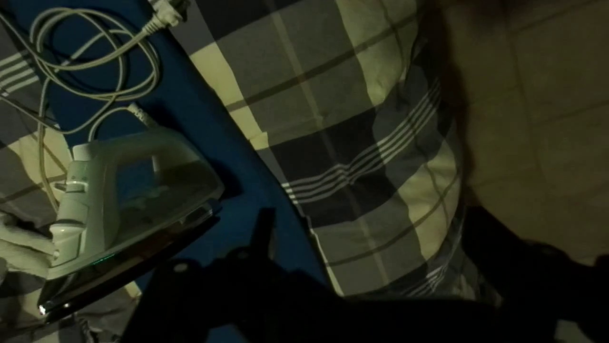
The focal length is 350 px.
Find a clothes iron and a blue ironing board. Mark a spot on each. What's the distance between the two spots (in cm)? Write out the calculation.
Clothes iron: at (111, 237), depth ≈ 30.9 cm
Blue ironing board: at (182, 104), depth ≈ 44.8 cm
Gap in the image plane ≈ 14.6 cm
Depth gap = 44.8 - 30.9 = 13.9 cm
Total distance = √(gap in the image plane² + depth gap²) = √(14.6² + 13.9²) = 20.2 cm
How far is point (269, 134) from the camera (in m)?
0.453
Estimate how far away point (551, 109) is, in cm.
95.0
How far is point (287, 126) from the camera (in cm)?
44.2
